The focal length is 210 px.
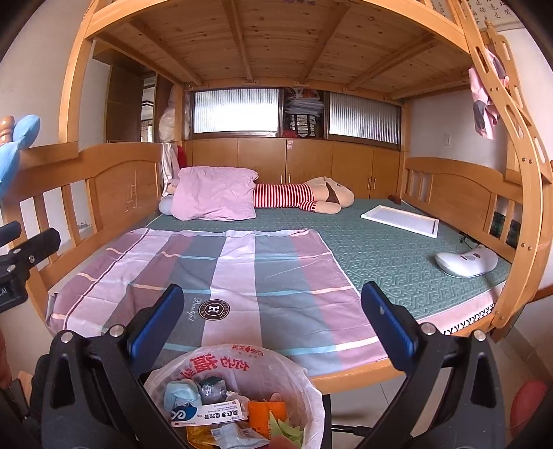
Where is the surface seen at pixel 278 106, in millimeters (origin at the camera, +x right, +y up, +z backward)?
(15, 971, -1575)

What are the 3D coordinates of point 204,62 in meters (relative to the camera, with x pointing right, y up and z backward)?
(-0.448, 1.009, -0.993)

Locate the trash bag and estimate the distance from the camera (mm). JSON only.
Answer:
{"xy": [242, 363], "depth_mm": 330}

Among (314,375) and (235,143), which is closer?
(314,375)

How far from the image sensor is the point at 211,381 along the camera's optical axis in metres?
0.29

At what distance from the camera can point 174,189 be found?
4.181ft

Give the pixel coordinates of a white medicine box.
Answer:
(211, 415)

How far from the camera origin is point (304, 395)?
0.748 feet

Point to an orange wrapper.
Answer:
(265, 415)

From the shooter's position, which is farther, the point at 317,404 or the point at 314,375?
the point at 314,375

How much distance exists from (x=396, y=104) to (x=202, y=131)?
1.73 metres

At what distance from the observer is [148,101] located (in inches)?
103.04

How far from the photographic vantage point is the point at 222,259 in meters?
0.74

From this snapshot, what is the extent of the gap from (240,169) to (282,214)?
44.4 cm

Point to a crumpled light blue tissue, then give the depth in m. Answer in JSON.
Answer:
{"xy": [181, 395], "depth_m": 0.230}

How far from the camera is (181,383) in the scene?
0.25m

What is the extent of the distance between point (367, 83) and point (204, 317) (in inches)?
70.43

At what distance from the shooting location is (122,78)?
1713mm

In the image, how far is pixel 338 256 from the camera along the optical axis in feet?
2.60

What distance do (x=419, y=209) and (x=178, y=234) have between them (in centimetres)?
174.0
